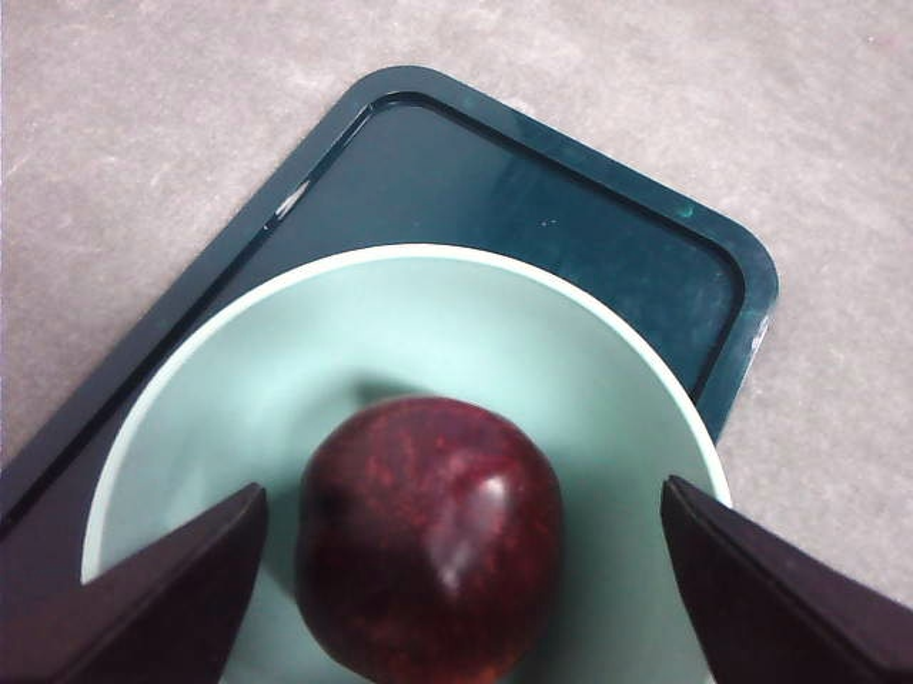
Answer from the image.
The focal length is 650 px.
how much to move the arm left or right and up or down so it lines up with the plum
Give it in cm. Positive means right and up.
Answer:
(-0.8, -0.7)
